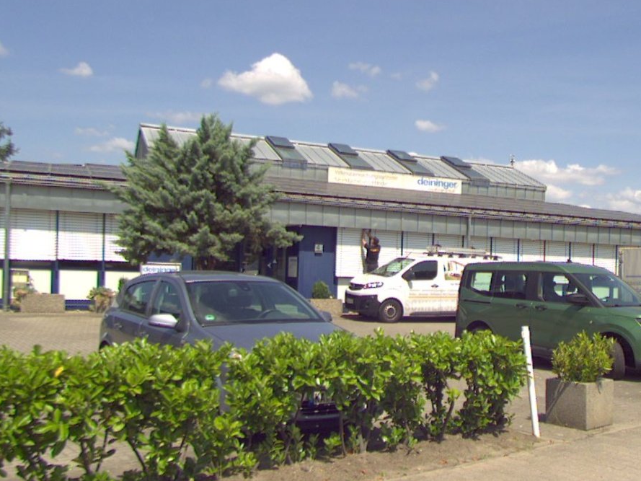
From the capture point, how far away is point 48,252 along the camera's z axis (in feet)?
63.8

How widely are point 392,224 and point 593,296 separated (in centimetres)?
1192

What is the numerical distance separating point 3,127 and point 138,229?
2844 cm

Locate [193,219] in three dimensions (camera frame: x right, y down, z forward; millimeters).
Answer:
(-2553, -395, 15048)

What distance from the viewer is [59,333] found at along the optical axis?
1448 cm

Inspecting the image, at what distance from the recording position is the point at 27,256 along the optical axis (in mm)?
19271

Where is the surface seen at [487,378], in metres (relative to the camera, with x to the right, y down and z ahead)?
(1.43, 1.14, 5.95)

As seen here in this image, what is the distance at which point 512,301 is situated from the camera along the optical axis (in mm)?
11921

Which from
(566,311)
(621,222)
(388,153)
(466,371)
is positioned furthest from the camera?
(388,153)

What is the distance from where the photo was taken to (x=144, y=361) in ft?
14.7

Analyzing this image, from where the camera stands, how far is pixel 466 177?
107 ft

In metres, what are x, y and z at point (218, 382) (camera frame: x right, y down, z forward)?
(-0.67, 0.92, 4.87)

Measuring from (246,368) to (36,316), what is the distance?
1411 cm

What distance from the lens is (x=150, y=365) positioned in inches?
175

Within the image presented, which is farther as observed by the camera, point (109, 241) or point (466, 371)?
point (109, 241)

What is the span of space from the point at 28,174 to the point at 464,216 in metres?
12.8

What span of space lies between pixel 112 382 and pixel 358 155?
28.6 metres

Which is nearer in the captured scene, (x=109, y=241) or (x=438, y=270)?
(x=109, y=241)

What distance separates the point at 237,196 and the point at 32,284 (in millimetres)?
6980

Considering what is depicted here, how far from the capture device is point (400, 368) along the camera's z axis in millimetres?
5479

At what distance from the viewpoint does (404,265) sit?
64.8 ft

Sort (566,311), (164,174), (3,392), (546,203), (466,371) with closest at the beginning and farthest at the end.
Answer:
(3,392) → (466,371) → (566,311) → (164,174) → (546,203)

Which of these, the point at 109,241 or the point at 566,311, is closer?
the point at 566,311
